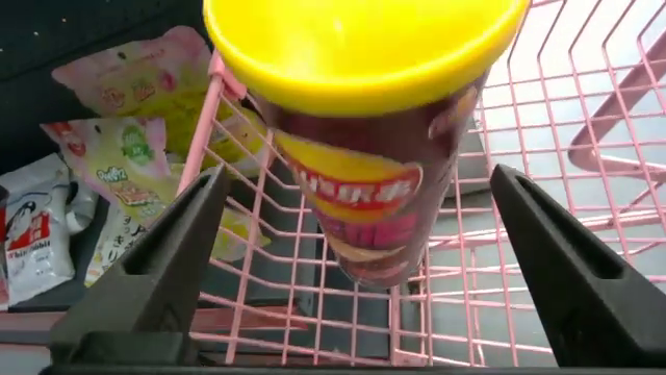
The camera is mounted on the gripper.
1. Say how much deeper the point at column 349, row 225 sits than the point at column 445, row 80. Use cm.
Estimated 6.3 cm.
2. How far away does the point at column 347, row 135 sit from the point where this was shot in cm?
7.6 cm or so.
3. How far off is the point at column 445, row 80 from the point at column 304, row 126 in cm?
~3.1 cm
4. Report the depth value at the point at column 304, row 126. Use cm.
It's about 7.7 cm away.
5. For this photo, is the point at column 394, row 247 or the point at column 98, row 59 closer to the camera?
The point at column 394, row 247 is closest.
